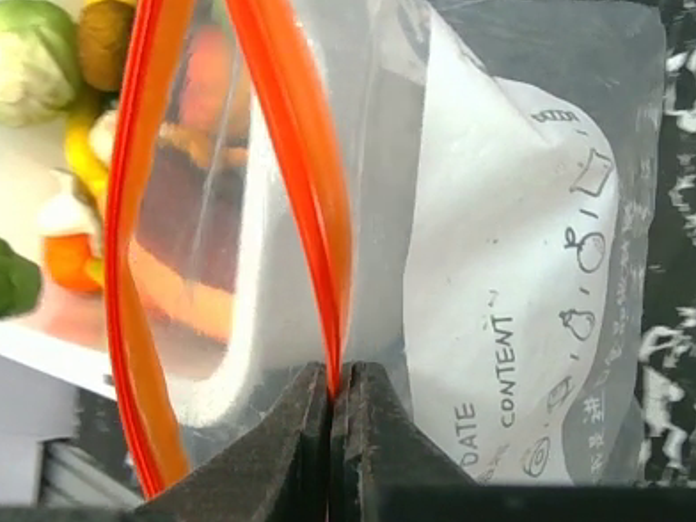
Of the zipper located at <274, 68> and the spot at <61, 274>, which lies nearer to the camera? zipper located at <274, 68>
Is the spot at <316, 210> nearer to the point the photo was taken from than the spot at <38, 382>? Yes.
How long would a straight line from the spot at <430, 268> to the zipper located at <274, 68> be (inches)? No need to be exact. Digits only. 2
distance from camera to the spot at <270, 96> (inches)? No need to be exact. Digits only. 5
Work out how far the spot at <412, 52> is from the camera's viewpoint. Answer in inches. No need to be exact. Digits only. 6
how far away is the spot at <419, 478> from the camera in this shot
Answer in inches. No need to be exact. Digits only. 3
